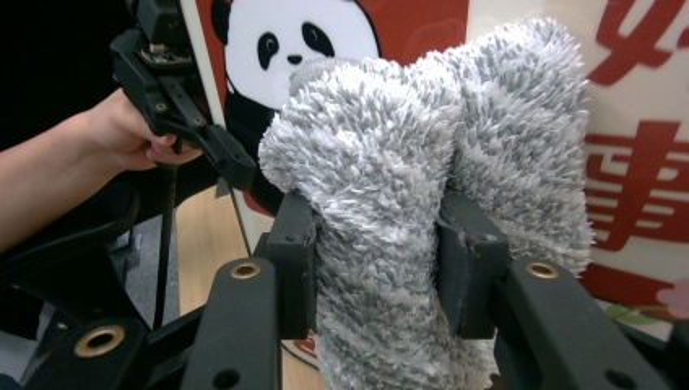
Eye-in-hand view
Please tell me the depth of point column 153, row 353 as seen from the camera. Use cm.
~6.1 centimeters
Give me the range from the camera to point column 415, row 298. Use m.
~0.083 meters
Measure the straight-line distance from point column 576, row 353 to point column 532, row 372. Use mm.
~15 millimeters
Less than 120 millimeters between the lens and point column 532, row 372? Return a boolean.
true
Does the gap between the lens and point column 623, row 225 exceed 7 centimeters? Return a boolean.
true
